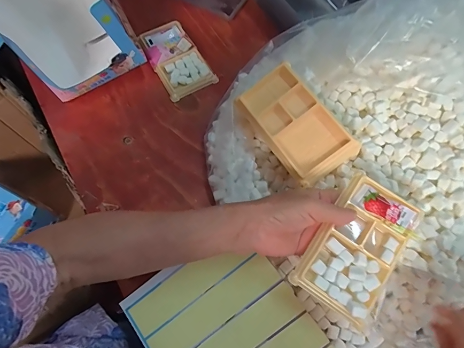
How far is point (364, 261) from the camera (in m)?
0.295
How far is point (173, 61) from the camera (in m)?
0.483
